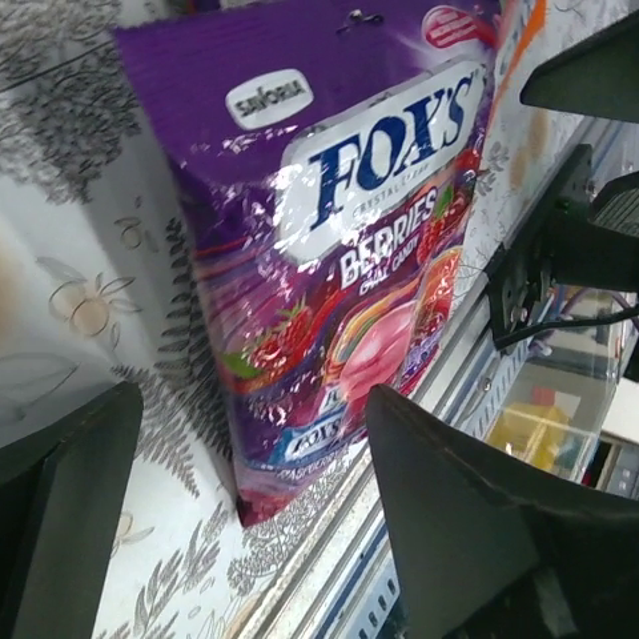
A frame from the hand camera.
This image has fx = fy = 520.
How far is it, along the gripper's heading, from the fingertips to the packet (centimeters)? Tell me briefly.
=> The approach-axis offset between the TCP and the packet is 3.1 cm.
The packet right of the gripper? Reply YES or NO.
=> YES
